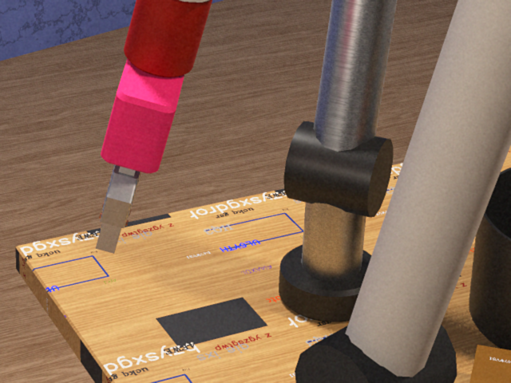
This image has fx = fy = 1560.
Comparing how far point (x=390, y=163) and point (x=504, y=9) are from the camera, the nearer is point (x=504, y=9).
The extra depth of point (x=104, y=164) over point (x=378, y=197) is 6.1 feet.
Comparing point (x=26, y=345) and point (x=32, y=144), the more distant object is point (x=32, y=144).
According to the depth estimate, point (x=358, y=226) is 4.7 feet from the camera.
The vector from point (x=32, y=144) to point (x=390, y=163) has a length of 6.6 feet.
